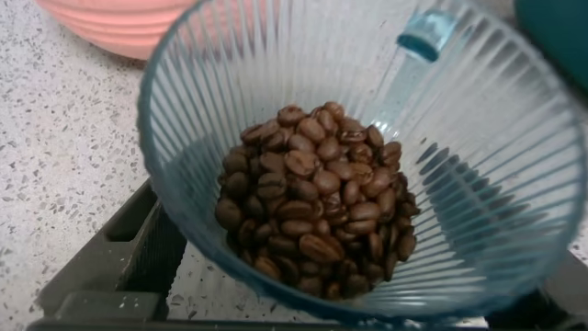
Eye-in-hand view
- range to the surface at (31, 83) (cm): 18.4
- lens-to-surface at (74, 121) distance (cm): 17.3
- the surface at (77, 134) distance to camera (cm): 16.9
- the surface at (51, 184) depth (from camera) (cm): 15.4
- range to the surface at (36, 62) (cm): 19.2
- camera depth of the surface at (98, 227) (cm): 14.4
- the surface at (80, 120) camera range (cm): 17.4
